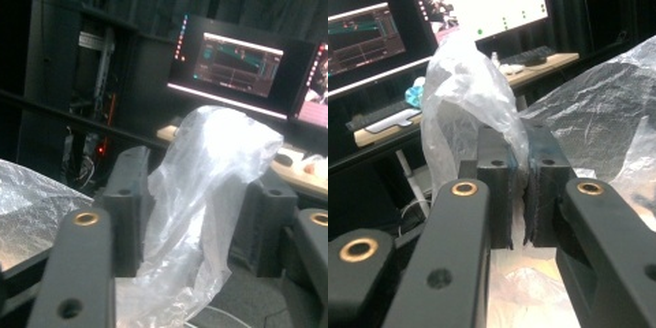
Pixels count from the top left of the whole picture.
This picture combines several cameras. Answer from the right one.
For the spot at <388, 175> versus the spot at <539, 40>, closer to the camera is the spot at <388, 175>.
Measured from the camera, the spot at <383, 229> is 1.71 m away.
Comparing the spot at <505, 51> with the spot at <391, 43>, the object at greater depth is the spot at <505, 51>.
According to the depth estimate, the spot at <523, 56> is 1.45 m from the camera.
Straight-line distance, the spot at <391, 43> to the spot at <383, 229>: 1.01 m.
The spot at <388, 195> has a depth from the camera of 1.60 m.
